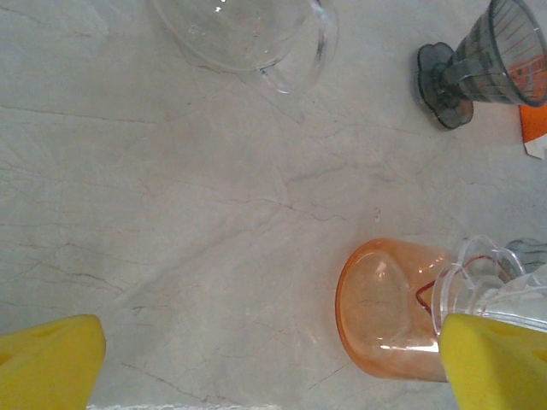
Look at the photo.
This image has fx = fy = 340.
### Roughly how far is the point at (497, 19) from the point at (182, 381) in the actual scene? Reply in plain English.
Roughly 15.6 in in a straight line.

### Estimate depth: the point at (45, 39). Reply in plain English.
Approximately 7.1 in.

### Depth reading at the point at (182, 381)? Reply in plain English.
Roughly 7.4 in.

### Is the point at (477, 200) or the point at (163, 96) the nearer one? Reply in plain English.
I'd say the point at (163, 96).

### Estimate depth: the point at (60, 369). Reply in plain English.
3.0 in from the camera.

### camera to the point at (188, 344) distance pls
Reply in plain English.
I'd estimate 7.6 in.

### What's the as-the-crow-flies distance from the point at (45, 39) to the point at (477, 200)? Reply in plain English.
approx 16.1 in

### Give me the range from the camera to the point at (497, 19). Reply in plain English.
The camera is 12.1 in from the point at (497, 19).

